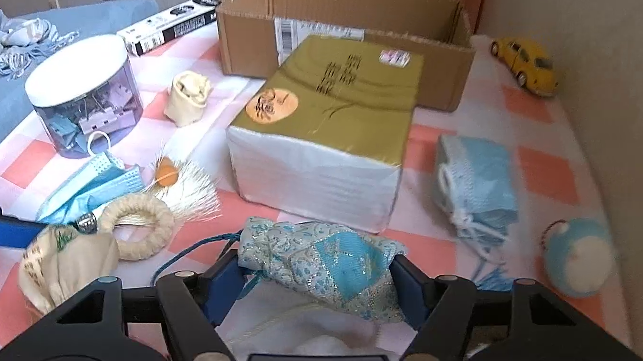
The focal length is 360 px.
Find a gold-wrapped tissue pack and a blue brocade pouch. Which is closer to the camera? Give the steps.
Gold-wrapped tissue pack: at (325, 136), depth: about 18.0 cm
Blue brocade pouch: at (330, 260), depth: about 13.1 cm
Depths: 13.1 < 18.0
Closer: blue brocade pouch
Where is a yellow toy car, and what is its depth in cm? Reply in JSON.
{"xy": [525, 65], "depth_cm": 34.0}
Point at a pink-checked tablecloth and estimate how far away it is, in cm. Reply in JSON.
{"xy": [535, 117], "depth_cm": 30.7}
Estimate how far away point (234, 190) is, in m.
0.23
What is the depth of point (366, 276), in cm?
12.8
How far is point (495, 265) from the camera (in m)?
0.19
